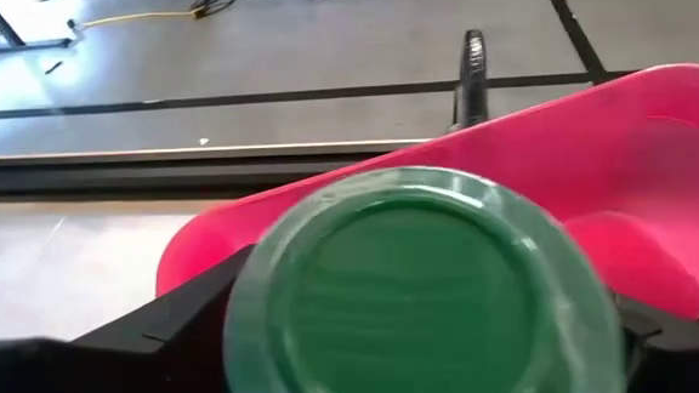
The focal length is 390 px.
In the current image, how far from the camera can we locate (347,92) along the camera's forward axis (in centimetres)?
175.5

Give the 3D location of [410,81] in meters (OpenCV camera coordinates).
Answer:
(0.269, -0.506, 1.734)

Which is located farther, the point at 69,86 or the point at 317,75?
the point at 69,86

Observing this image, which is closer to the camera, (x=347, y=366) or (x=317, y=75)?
(x=347, y=366)

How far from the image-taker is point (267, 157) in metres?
0.221

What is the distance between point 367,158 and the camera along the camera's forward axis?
206 mm

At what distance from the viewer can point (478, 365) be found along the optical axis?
0.063m

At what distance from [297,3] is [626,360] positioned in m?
2.697

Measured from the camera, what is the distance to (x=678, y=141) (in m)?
0.141

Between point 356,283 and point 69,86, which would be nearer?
point 356,283

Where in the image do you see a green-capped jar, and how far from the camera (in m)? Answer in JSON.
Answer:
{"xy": [421, 295], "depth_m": 0.068}

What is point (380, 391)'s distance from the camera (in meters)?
0.063

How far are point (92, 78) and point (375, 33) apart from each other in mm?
1617

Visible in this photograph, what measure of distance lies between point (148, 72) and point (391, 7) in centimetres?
140.5

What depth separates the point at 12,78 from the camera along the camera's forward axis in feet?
7.693

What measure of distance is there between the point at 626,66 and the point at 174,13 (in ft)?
8.600

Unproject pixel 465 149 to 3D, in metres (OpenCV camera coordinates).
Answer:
(0.038, -0.015, 0.130)

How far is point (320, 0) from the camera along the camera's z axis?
240.8 cm
